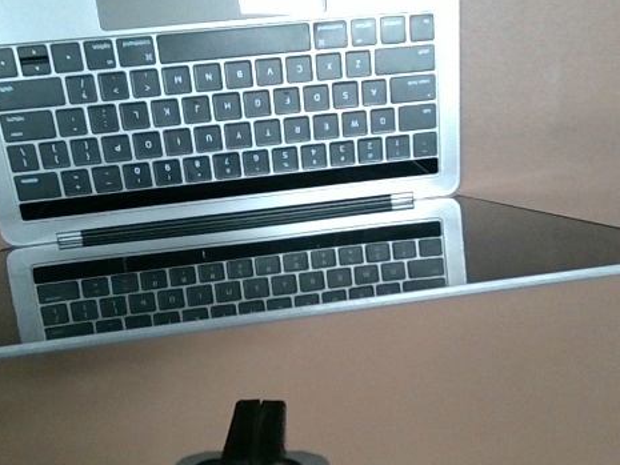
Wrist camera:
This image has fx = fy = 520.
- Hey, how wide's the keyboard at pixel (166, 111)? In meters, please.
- approximately 0.091 m
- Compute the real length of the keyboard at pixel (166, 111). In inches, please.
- approximately 10.6 in
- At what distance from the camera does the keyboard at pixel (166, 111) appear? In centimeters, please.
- approximately 31.6 cm
